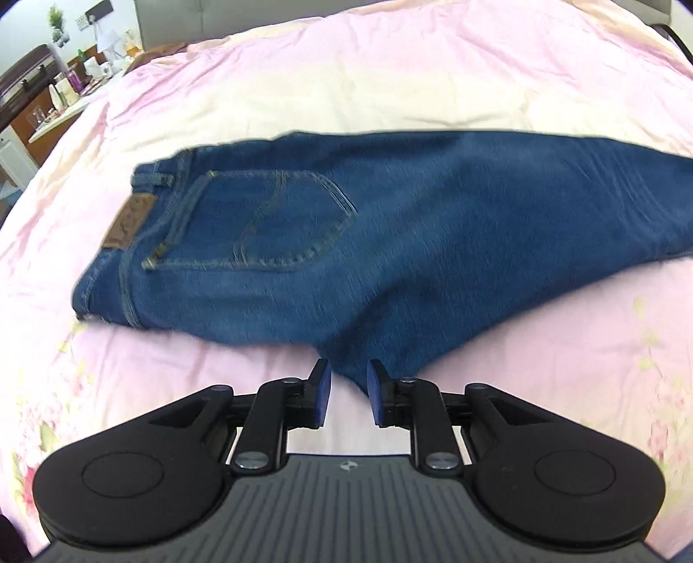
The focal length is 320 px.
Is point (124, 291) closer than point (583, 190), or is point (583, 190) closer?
point (124, 291)

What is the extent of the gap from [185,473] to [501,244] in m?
0.274

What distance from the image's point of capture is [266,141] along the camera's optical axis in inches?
13.10

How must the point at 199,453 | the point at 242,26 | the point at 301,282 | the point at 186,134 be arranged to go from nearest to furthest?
the point at 199,453 → the point at 301,282 → the point at 186,134 → the point at 242,26

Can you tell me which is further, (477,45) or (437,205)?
(477,45)

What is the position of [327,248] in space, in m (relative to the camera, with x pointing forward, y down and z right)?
(0.274, -0.036, -0.018)

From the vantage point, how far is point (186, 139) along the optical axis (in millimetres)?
403

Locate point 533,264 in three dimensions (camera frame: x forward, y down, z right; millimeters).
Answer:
(248, -22, 162)

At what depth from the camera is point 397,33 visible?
0.493 meters

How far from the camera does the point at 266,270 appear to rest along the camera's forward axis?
25.9 centimetres

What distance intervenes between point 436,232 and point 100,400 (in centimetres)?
36.5

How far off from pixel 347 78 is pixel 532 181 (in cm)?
32.3

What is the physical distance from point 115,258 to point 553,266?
417 mm

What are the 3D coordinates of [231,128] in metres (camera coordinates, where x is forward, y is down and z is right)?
(0.398, -0.230, -0.168)

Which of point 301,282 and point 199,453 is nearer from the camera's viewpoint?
point 199,453

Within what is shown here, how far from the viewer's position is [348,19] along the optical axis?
53.3 cm

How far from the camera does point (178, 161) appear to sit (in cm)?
32.7

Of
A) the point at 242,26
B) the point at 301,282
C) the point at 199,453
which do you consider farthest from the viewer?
the point at 242,26

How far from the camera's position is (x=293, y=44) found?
51.3 cm

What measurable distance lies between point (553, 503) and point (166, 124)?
617 mm

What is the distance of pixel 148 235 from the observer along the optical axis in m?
0.276

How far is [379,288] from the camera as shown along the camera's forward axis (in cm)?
24.5

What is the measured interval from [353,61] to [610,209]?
457 millimetres
